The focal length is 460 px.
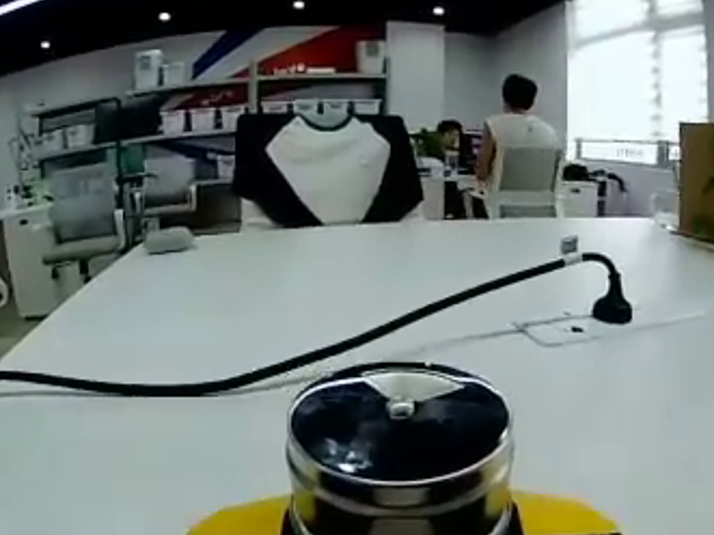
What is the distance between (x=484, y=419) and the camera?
83 millimetres

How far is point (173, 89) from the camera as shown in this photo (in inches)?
170.59

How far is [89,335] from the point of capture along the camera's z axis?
13.85 inches

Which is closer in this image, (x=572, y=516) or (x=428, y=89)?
(x=572, y=516)

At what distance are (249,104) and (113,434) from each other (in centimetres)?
470.8

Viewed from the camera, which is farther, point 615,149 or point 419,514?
point 615,149

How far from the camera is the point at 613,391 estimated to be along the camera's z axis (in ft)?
0.768

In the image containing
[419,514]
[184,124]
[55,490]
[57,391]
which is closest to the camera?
[419,514]

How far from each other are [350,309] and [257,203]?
63.8cm

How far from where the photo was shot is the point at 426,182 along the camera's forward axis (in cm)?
264.4

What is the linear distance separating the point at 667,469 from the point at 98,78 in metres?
5.712

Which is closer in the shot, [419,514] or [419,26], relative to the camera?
[419,514]

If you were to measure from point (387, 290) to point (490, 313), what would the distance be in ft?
0.389

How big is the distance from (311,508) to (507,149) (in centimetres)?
241.5

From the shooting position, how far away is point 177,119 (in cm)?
441.3

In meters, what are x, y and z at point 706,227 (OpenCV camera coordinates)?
(0.684, -0.094, 0.701)

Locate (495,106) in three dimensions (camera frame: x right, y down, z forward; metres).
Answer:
(1.608, -1.954, 5.034)

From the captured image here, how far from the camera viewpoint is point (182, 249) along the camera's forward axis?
710 millimetres

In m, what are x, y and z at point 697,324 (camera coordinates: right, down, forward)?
(0.306, 0.047, 0.323)

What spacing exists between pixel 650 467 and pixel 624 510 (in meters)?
0.036

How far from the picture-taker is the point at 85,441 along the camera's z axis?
8.00 inches

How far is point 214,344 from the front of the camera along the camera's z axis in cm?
33.1

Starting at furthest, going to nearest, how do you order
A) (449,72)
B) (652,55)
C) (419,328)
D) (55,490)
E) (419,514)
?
(449,72)
(652,55)
(419,328)
(55,490)
(419,514)
